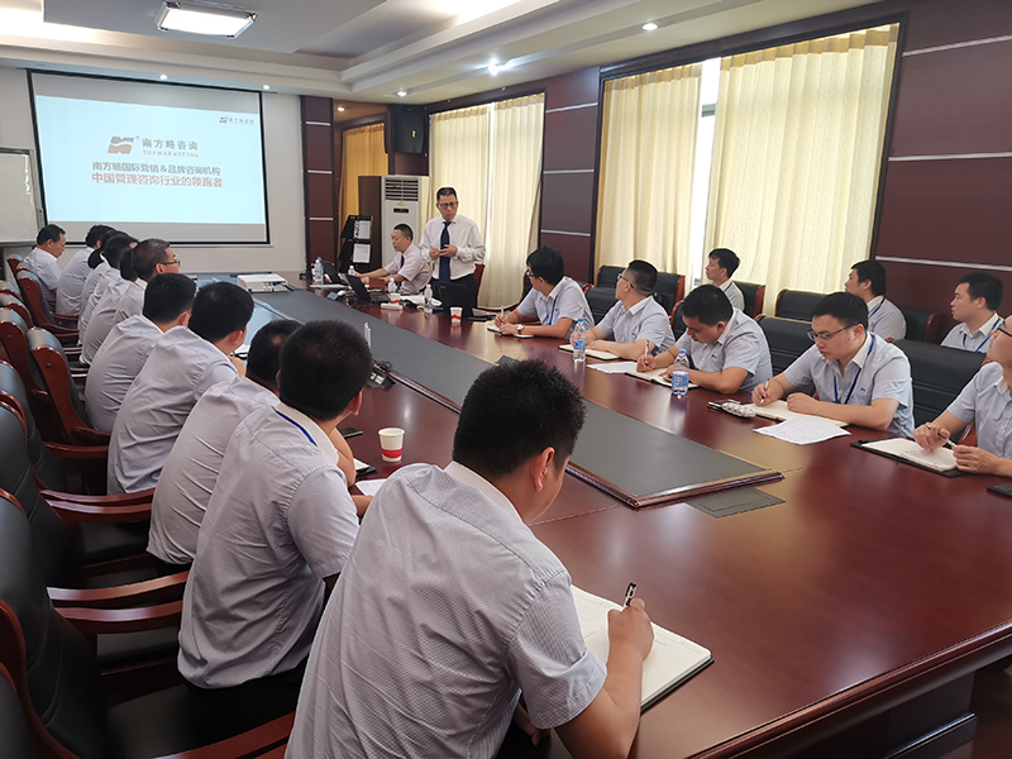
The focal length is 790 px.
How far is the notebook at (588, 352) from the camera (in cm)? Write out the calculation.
Endpoints: (559, 347), (618, 358)
Physical size ~ 32.8 cm
Size in the image = sqrt((618 - 559)**2 + (358 - 347)**2) = 60 px
Distance from the camera = focal length * physical size / size in the image = 790 * 32.8 / 60 = 431.9 cm
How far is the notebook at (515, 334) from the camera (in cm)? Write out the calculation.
Endpoints: (486, 328), (534, 336)
Physical size ~ 29.6 cm
Size in the image = sqrt((534 - 486)**2 + (336 - 328)**2) = 49 px
Distance from the camera = focal length * physical size / size in the image = 790 * 29.6 / 49 = 477.2 cm
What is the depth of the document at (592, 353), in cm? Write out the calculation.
Endpoints: (559, 346), (618, 358)
Physical size ~ 32.8 cm
Size in the image = sqrt((618 - 559)**2 + (358 - 346)**2) = 60 px
Distance from the camera = focal length * physical size / size in the image = 790 * 32.8 / 60 = 431.9 cm
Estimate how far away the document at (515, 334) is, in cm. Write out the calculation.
Endpoints: (486, 328), (534, 336)
Physical size ~ 29.8 cm
Size in the image = sqrt((534 - 486)**2 + (336 - 328)**2) = 49 px
Distance from the camera = focal length * physical size / size in the image = 790 * 29.8 / 49 = 480.4 cm
